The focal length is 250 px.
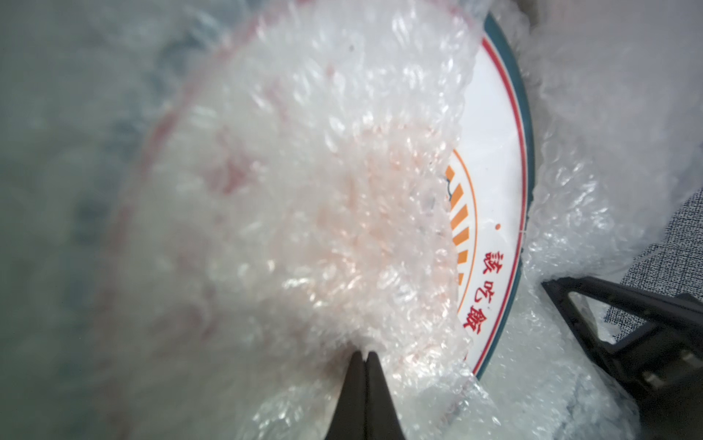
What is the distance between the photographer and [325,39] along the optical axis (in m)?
0.061

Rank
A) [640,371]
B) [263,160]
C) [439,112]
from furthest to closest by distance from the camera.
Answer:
[640,371] > [439,112] > [263,160]

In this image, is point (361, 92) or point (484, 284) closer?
point (361, 92)

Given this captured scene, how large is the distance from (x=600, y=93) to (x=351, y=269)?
0.471ft

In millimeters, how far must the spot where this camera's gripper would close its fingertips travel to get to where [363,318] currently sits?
19

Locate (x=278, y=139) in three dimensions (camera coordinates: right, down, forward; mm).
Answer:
(-20, -20, 61)

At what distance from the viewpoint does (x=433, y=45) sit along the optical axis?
7.8 centimetres

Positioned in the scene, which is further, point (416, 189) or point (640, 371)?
point (640, 371)

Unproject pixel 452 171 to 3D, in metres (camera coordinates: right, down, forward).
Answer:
(0.042, -0.022, 0.111)

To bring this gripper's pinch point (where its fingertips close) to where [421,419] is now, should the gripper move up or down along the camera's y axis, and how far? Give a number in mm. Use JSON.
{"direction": "down", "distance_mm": 38}

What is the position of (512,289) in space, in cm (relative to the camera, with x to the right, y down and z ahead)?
(10.2, 4.1, 16.3)

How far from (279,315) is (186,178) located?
0.042 meters

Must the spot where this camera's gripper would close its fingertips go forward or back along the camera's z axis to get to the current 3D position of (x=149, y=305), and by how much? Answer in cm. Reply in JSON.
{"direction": "back", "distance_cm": 3.9}

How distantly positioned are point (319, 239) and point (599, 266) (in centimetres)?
18.6

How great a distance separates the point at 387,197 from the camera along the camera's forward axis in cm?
8.5

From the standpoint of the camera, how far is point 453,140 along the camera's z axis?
9.8 centimetres

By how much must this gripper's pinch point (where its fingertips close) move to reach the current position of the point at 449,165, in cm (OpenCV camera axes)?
(4.0, -7.4, 1.3)

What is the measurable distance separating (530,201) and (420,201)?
3.83 inches

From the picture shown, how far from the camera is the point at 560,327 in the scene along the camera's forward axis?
175 mm

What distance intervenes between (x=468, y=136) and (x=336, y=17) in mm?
74

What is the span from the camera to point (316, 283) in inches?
3.05

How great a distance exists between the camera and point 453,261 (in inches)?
4.55

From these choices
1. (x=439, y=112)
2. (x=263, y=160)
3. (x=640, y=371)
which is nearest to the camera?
(x=263, y=160)

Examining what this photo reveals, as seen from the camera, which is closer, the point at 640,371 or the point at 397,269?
the point at 397,269

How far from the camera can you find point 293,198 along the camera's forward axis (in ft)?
0.221

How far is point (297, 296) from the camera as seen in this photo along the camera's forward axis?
0.075 metres

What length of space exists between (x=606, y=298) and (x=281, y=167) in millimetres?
198
